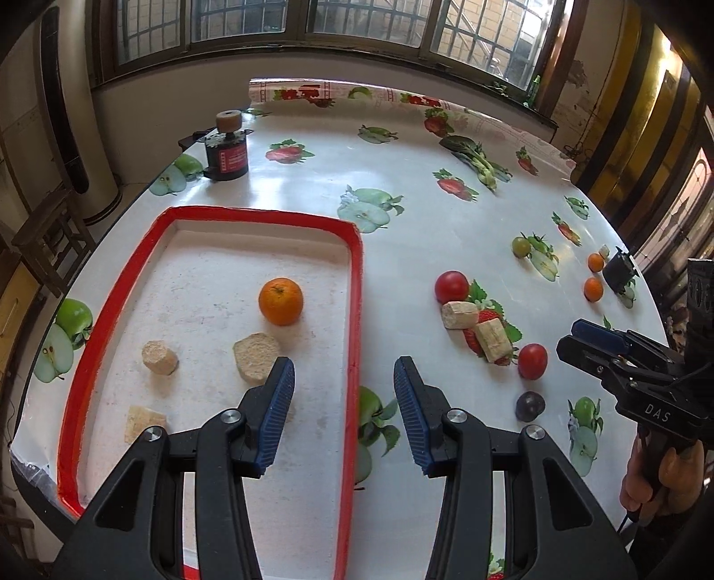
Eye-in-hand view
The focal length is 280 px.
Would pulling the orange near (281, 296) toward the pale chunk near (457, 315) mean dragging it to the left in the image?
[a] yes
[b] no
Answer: [b]
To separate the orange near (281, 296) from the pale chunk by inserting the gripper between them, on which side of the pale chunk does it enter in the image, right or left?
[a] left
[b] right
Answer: [a]
